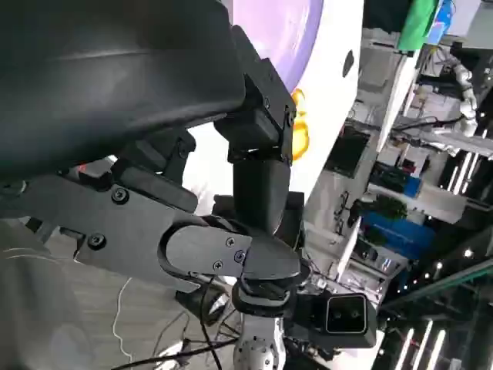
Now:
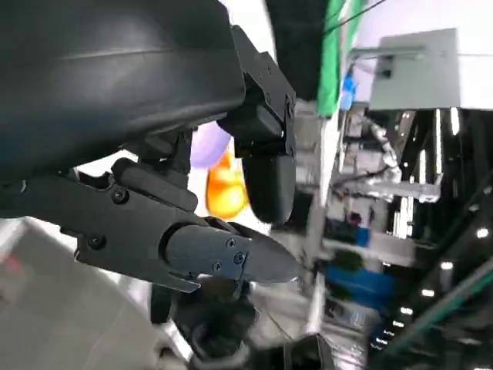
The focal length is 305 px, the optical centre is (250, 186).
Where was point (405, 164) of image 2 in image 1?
[482, 115]
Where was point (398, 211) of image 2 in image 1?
[459, 166]
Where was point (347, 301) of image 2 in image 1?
[381, 246]
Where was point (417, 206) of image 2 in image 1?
[482, 164]
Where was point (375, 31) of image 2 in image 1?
out of view
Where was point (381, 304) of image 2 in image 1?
[415, 255]
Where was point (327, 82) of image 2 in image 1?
[420, 10]
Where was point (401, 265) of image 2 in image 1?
[447, 221]
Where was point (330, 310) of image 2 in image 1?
[364, 252]
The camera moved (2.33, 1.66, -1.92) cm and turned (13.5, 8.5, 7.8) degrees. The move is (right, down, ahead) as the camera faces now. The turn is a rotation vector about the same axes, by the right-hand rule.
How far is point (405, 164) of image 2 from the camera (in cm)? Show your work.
In image 1: (482, 115)
Lens distortion: small
With the camera's turn undone = (482, 115) rotated by (-13.5, -8.5, -7.8) degrees = (406, 167)
Disparity in y = 167 − 164 = 3 px, too small to triangulate
Depth ≈ 440.6 cm
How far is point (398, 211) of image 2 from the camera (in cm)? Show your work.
In image 1: (459, 166)
Lens distortion: small
With the camera's turn undone = (459, 166) rotated by (-13.5, -8.5, -7.8) degrees = (399, 214)
Disparity in y = 214 − 211 = 3 px, too small to triangulate
Depth ≈ 472.2 cm
